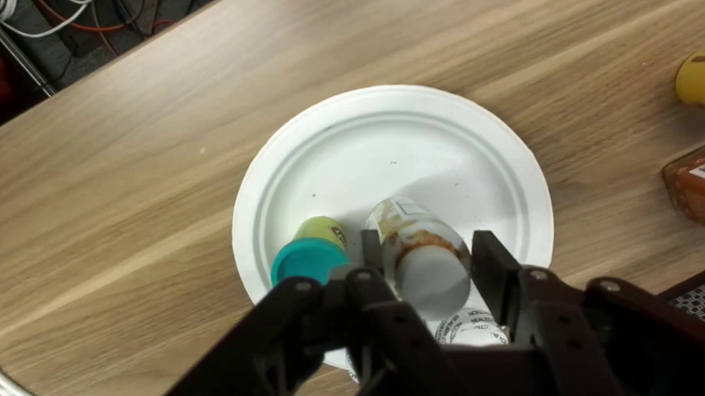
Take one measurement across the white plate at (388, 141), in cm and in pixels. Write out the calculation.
Real size ≈ 20.0 cm
Edges: (235, 205), (538, 166)
Size in the image = √((538 - 235)² + (205 - 166)²) = 305 px
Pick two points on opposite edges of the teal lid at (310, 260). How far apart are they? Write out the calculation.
Real size ≈ 4.4 cm
Edges: (274, 262), (347, 259)
Size in the image = √((347 - 274)² + (262 - 259)²) = 73 px
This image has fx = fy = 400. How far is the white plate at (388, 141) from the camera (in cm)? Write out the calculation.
Distance = focal length × real size / size in the image = 400 × 20.0 / 305 = 26.2 cm
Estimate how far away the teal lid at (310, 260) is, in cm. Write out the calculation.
Distance = focal length × real size / size in the image = 400 × 4.4 / 73 = 24.1 cm
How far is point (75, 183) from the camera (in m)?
0.28
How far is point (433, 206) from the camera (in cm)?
28.8
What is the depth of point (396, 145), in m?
0.27
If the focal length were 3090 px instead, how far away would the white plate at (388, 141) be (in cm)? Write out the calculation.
Distance = focal length × real size / size in the image = 3090 × 20.0 / 305 = 202.6 cm
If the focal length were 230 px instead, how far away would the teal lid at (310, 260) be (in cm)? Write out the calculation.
Distance = focal length × real size / size in the image = 230 × 4.4 / 73 = 13.9 cm
